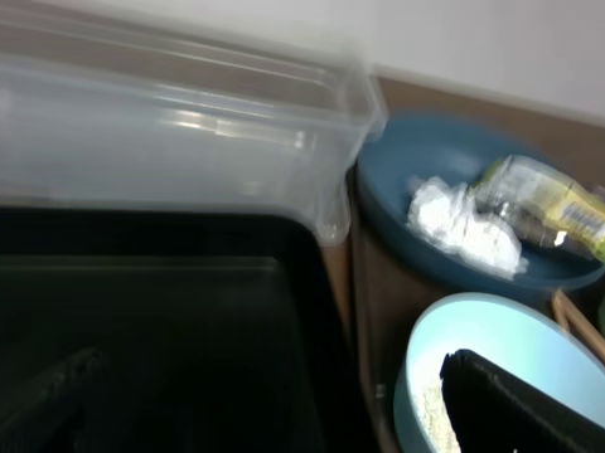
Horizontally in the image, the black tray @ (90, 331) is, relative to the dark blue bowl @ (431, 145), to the left.
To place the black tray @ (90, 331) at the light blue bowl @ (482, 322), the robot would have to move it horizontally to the right in the image.
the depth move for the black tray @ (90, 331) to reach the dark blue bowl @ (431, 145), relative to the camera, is farther
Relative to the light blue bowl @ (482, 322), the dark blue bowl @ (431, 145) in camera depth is farther.
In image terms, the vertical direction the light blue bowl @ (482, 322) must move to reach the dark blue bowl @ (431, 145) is up.
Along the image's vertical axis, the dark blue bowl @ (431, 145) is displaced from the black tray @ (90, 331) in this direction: up.
